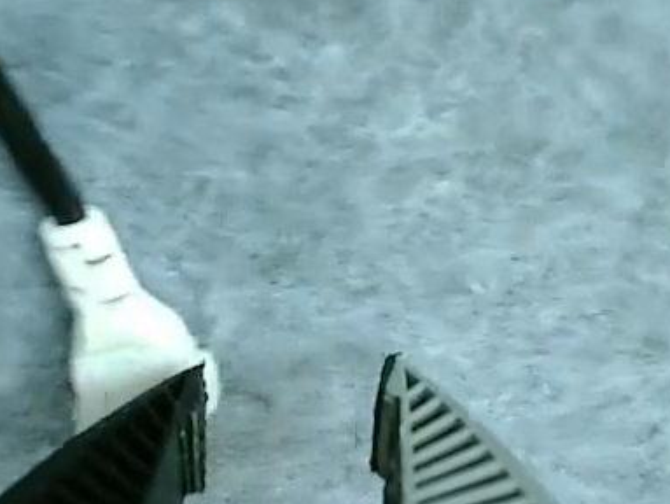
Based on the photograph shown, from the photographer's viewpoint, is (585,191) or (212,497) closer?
(585,191)

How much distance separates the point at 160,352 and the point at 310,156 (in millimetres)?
42

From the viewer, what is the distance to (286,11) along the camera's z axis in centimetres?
10.1

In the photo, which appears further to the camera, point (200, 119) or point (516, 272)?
point (516, 272)

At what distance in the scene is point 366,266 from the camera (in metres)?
0.13

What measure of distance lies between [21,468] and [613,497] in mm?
133

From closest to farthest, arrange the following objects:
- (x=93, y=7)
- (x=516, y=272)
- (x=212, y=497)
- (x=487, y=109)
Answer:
(x=93, y=7), (x=487, y=109), (x=516, y=272), (x=212, y=497)

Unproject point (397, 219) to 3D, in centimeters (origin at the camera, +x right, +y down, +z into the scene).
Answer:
(1.0, -0.5, 12.5)

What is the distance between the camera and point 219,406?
145mm

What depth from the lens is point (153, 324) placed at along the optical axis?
12.6 centimetres

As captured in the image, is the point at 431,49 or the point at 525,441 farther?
the point at 525,441

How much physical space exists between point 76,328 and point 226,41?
0.177 ft

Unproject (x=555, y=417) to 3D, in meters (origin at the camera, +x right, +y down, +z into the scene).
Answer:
(0.045, 0.034, 0.167)

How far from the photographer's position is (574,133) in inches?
4.78

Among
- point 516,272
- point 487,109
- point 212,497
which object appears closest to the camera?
point 487,109

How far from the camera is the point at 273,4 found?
0.327 feet

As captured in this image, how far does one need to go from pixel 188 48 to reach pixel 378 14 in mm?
25

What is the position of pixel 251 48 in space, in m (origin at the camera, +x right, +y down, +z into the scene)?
(-0.011, -0.026, 0.102)

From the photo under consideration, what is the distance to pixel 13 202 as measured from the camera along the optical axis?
10.9 centimetres

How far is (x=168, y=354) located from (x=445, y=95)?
0.06 meters

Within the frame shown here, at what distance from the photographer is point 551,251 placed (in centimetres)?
13.6

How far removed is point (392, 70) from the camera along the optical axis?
0.357 ft

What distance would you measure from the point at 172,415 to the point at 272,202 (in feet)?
0.12
